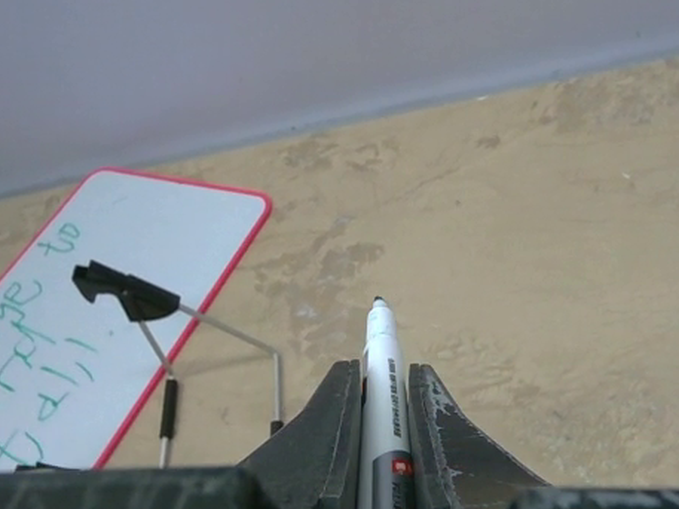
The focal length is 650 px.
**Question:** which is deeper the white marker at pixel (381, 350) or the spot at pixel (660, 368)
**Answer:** The spot at pixel (660, 368).

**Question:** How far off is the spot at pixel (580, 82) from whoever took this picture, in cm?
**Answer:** 61.7 cm.

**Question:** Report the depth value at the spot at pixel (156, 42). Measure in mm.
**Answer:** 704 mm.

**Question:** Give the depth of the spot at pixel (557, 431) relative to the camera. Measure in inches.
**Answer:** 16.6 in.

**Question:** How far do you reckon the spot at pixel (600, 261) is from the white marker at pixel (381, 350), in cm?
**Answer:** 39.4 cm.

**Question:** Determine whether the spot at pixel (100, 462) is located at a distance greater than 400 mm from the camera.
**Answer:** Yes.

